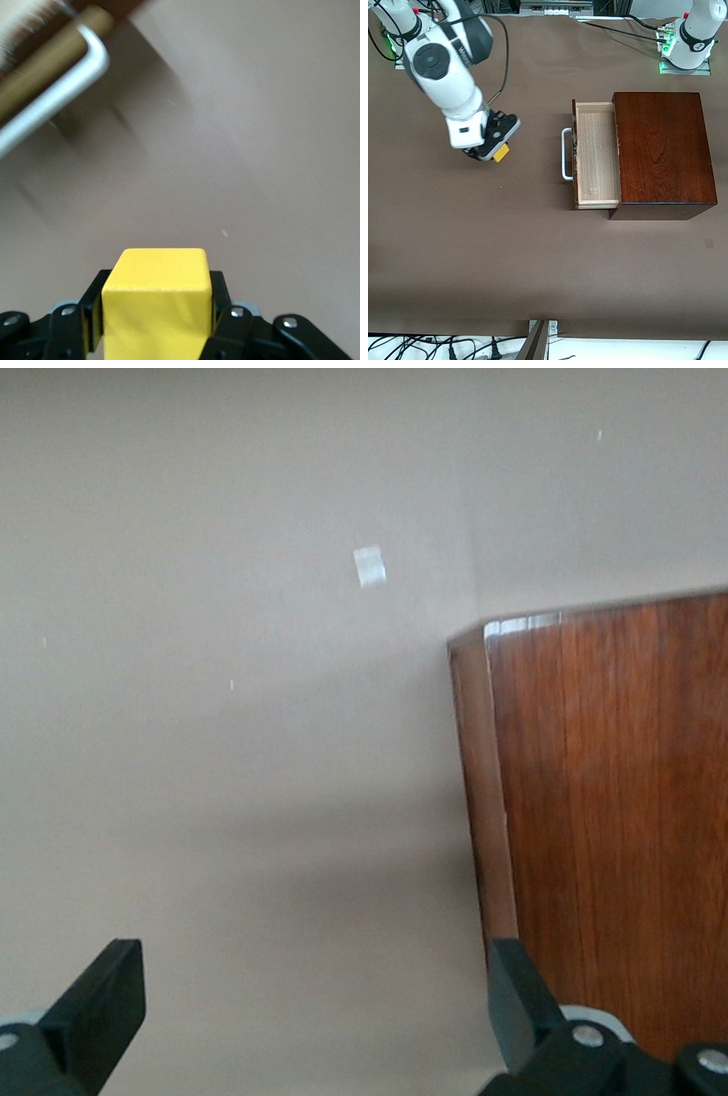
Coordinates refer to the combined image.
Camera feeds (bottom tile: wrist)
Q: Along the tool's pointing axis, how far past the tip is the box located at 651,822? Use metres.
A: ~0.169 metres
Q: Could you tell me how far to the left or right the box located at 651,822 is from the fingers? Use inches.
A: right by 7.1 inches
